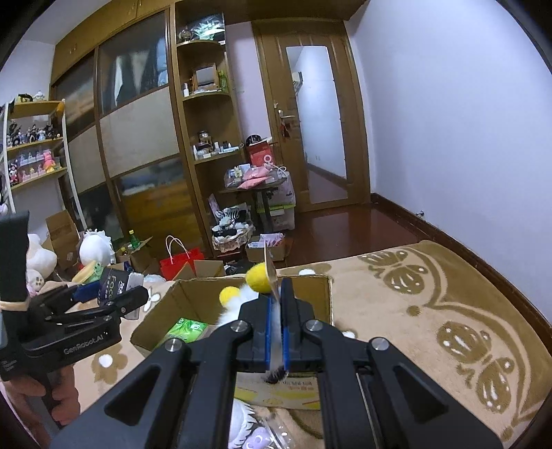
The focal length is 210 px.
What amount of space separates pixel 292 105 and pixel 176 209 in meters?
1.328

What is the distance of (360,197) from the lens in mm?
2062

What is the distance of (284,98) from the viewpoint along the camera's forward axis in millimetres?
1649

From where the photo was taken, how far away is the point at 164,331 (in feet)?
0.862

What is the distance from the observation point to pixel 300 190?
1999mm

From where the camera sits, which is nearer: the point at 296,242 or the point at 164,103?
the point at 164,103

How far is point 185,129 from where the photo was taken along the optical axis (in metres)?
1.144

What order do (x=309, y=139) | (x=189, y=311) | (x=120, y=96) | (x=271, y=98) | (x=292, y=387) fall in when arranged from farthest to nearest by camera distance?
(x=309, y=139), (x=271, y=98), (x=120, y=96), (x=189, y=311), (x=292, y=387)

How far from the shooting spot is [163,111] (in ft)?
3.557

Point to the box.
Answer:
[327, 297]

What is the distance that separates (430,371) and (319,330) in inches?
10.49

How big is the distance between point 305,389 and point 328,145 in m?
2.033

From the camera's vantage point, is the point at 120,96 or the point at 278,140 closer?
the point at 120,96

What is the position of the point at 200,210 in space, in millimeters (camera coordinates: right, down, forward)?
(-501, -126, 1356)

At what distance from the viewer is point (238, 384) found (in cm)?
17.8

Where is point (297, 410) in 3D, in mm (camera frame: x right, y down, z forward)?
(27, 226, 193)

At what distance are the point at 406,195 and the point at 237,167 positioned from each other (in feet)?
4.363

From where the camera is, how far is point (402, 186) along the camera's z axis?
151.7 centimetres
